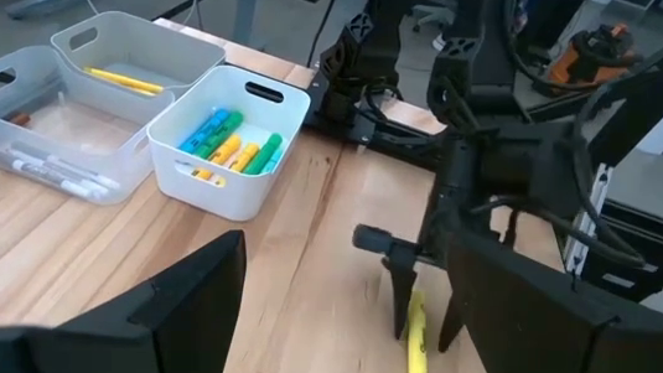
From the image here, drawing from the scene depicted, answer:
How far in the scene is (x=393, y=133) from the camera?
63.9cm

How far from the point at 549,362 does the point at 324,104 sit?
558mm

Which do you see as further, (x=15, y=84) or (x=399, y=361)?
(x=15, y=84)

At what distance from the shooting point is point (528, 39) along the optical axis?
3554mm

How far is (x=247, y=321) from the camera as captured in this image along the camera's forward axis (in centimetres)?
37.4

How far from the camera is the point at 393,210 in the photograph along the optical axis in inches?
21.16

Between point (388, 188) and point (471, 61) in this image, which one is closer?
point (471, 61)

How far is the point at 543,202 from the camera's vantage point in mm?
316

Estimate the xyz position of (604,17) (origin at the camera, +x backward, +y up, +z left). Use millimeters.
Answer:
(-3825, 1581, -2550)

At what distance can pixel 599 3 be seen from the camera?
3.497 metres

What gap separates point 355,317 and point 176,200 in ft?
0.777

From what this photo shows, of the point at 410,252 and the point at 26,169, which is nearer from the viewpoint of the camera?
the point at 410,252

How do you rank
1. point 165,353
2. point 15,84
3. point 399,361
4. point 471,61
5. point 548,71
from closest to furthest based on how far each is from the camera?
point 165,353 < point 471,61 < point 399,361 < point 15,84 < point 548,71

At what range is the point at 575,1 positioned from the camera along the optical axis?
333.6 cm

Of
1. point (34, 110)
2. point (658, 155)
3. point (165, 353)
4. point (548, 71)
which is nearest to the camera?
point (165, 353)

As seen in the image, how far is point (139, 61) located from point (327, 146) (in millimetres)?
323

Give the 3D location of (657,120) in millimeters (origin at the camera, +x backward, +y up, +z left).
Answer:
(-501, 80, -395)

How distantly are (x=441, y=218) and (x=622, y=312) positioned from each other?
0.317 meters

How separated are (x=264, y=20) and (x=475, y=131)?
2.807m

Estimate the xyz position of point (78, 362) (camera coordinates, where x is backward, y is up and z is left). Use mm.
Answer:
(-42, -19, 27)

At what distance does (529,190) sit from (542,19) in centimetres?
379.3

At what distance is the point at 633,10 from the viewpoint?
13.992ft

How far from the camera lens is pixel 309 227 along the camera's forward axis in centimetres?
47.7
